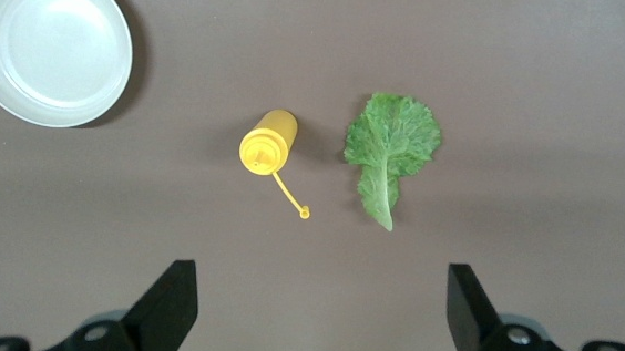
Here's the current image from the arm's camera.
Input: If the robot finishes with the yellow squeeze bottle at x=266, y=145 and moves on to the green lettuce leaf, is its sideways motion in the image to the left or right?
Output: right
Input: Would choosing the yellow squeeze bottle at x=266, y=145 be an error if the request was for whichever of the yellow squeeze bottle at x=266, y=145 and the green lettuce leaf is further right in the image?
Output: yes
